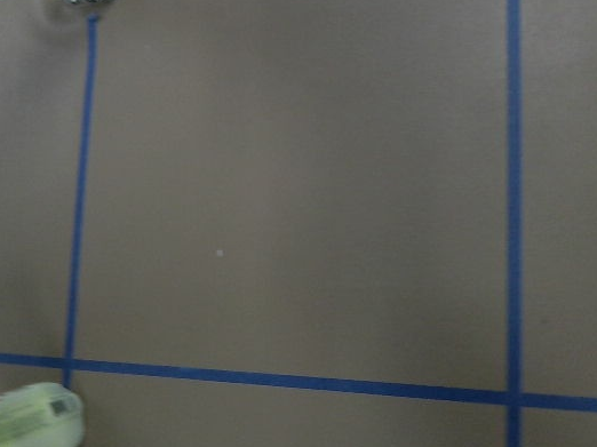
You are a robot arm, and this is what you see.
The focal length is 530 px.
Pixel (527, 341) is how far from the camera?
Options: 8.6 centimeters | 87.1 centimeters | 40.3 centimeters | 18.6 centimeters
40.3 centimeters

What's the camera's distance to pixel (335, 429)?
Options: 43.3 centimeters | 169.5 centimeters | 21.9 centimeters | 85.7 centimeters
43.3 centimeters

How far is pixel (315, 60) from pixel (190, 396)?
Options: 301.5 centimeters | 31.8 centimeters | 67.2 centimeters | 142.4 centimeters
31.8 centimeters

